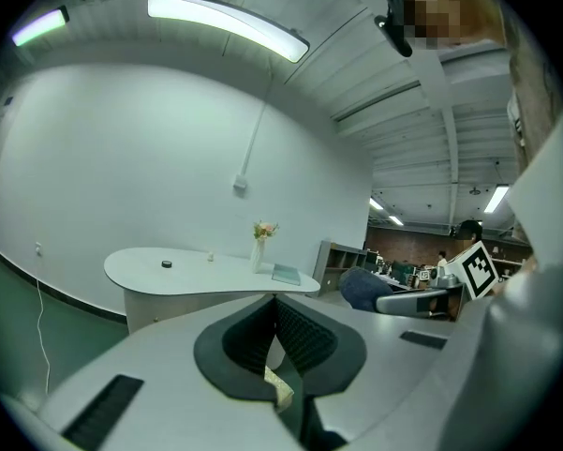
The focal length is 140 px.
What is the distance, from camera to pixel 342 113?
4.826ft

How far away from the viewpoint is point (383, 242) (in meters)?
5.479

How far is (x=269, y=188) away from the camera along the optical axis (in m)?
1.181

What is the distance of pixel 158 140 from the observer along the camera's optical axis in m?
0.700

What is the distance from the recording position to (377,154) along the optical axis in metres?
2.080

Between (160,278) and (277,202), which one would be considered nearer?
(160,278)

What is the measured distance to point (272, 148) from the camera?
45.82 inches

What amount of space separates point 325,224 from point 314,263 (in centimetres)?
46.1

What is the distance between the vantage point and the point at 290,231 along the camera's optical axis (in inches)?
52.41

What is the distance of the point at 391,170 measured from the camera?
236.1cm

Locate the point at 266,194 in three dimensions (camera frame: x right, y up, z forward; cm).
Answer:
(-12.5, 26.1, 117.2)

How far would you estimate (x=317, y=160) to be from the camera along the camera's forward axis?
1.444m

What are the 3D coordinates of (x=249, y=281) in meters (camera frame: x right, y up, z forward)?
(-0.163, -0.291, 0.689)

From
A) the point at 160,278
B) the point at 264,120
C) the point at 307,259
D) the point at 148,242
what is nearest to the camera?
the point at 160,278

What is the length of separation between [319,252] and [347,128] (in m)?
1.570

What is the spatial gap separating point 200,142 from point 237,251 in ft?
2.879

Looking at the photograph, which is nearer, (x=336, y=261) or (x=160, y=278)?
(x=160, y=278)

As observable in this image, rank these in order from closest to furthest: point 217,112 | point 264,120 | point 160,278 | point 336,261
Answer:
point 160,278
point 217,112
point 264,120
point 336,261

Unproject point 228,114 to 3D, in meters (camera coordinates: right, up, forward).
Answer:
(-0.422, 0.899, 0.931)

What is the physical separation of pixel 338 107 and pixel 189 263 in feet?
7.144

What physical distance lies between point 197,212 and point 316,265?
1295 millimetres

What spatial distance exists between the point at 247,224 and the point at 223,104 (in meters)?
1.029

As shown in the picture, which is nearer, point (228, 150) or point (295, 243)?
point (228, 150)
